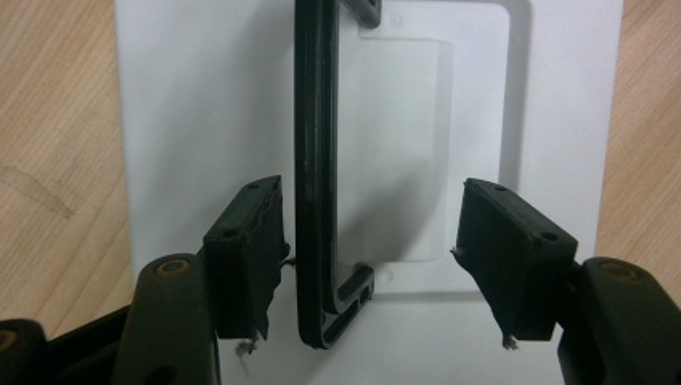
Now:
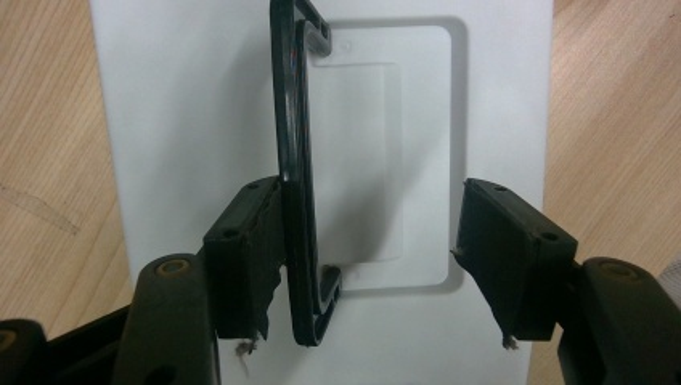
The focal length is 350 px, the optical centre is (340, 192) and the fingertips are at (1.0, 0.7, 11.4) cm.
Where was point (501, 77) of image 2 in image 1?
[564, 64]
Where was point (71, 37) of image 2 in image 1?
out of view
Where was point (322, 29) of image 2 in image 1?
out of view
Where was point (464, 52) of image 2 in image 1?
[526, 33]
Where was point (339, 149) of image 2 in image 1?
[379, 135]
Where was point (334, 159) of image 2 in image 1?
[370, 147]
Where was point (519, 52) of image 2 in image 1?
[586, 37]
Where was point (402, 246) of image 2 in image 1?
[443, 245]
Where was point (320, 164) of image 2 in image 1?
[350, 153]
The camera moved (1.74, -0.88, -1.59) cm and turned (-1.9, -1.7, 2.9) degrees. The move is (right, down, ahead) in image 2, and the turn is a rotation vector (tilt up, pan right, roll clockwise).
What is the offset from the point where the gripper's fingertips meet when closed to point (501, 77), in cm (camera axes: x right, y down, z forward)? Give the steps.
Match in image 1: (564, 64)
Lens distortion: small
Corrected for the turn = (564, 64) rotated by (1.9, 1.7, -2.9) degrees = (575, 36)
Disparity in x = 575 - 501 = 74 px
Pixels from centre = 575 - 340 = 235 px
Depth = (focal length × move right - pixels from centre × move ahead) / disparity = (350 × 1.74 - 235 × (-1.59)) / 74 = (609 - (-373.65)) / 74 = 982.65 / 74 = 13.3 cm
Right of the camera = (x - centre x) × depth / focal length = (501 - 340) × 13.3 / 350 = 6.1 cm
Down from the camera = (y - centre y) × depth / focal length = (77 - 192) × 13.3 / 350 = -4.4 cm
Offset = (right, down, depth) - fingertips = (6.1, -4.4, 13.3) - (1.0, 0.7, 11.4) = (5.1, -5.1, 1.9) cm
Between the fingers? no
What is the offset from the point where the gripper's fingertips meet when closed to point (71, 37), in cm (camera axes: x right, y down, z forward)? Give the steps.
Match in image 1: out of view, so can't triangulate
Estimated depth ≈ 15.7 cm
Right of the camera ≈ -12.2 cm
Down from the camera ≈ -7.1 cm
Offset = (right, down, depth) - fingertips = (-12.2, -7.1, 15.7) - (1.0, 0.7, 11.4) = (-13.2, -7.8, 4.3) cm
Between the fingers? no
